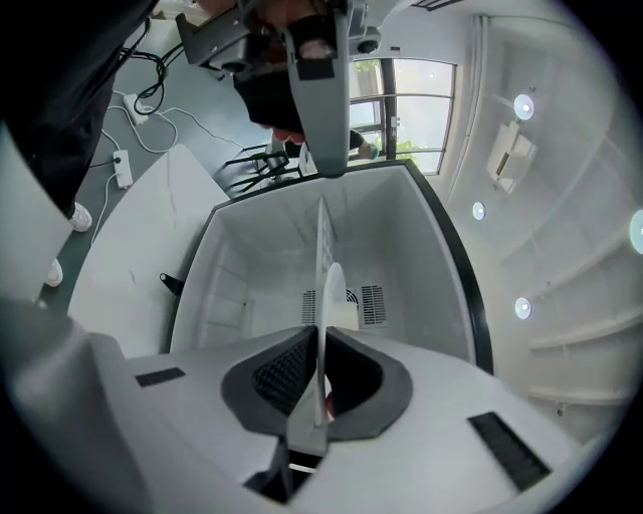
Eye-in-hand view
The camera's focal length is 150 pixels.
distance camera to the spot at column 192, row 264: 254 millimeters
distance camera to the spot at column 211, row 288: 288 millimeters
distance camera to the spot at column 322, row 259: 230 millimeters
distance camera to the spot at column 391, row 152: 3564 millimeters
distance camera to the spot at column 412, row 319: 236 millimeters
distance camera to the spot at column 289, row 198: 285 millimeters
